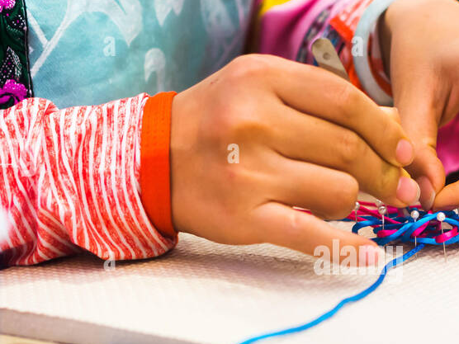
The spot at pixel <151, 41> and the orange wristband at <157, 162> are 10 inches apart.
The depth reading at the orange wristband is 30 inches.
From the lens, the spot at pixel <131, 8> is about 38 inches away.
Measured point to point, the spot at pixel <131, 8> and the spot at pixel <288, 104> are 10 inches apart.
